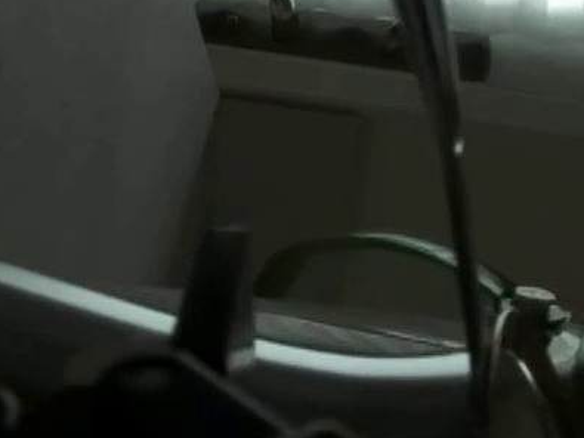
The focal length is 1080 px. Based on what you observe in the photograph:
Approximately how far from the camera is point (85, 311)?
0.206m

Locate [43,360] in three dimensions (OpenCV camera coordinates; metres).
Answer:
(-0.044, 0.025, 0.198)

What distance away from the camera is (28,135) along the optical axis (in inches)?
15.65

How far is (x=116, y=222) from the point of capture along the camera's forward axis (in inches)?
21.32

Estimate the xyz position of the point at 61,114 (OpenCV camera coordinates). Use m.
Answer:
(-0.091, -0.042, 0.430)

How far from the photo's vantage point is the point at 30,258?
1.398ft

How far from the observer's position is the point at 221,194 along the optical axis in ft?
2.456

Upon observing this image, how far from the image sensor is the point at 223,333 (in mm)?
129

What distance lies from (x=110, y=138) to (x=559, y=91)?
44.2 cm

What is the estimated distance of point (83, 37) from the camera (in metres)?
0.436

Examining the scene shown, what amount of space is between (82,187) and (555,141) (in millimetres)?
392

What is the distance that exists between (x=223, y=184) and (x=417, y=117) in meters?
0.143

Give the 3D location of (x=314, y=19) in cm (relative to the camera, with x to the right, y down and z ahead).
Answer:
(1.7, -15.6, 83.7)

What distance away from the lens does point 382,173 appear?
749 millimetres

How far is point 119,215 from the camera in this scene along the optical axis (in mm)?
544

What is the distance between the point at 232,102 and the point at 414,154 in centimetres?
13.3
